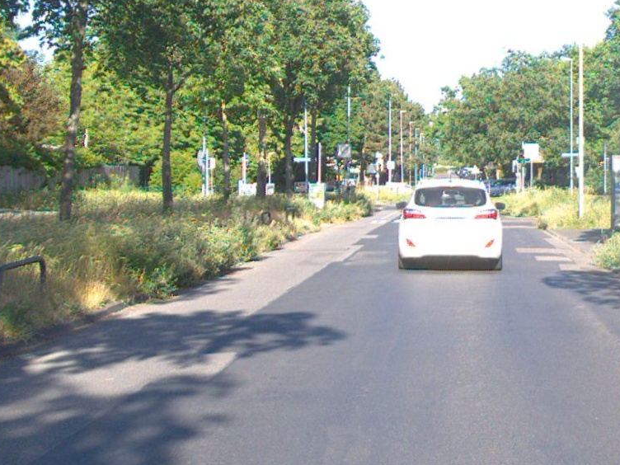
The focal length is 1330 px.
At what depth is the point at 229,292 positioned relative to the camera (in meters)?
19.2

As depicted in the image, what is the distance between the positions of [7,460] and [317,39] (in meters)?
41.1

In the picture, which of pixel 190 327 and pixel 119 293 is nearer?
pixel 190 327

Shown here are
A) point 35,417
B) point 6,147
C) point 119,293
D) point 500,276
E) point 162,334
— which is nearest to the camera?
point 35,417

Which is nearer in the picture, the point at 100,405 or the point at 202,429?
the point at 202,429

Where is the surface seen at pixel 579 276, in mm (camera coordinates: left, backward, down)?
(-4300, -21058, 688)

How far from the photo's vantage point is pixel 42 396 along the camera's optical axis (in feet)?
33.4

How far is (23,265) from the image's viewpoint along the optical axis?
48.8 ft

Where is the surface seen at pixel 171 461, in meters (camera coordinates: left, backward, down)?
(0.75, -7.51, 1.20)

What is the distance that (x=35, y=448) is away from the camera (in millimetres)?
8129

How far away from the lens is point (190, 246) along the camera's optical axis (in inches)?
839

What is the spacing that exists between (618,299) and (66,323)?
6985 millimetres

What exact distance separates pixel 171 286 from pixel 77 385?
775cm

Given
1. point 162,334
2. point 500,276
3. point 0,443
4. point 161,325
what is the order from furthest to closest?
point 500,276 > point 161,325 > point 162,334 > point 0,443

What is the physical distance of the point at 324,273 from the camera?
2245 cm

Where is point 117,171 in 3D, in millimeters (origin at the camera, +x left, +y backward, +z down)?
(9241, -65905, -2825)

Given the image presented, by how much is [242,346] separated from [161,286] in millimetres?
5721

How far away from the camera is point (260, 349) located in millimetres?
12284

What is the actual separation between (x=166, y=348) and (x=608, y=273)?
11961 millimetres

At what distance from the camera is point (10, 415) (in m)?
9.29

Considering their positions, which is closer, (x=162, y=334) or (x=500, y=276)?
(x=162, y=334)

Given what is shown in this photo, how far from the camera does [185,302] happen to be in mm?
18075

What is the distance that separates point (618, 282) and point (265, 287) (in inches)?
215
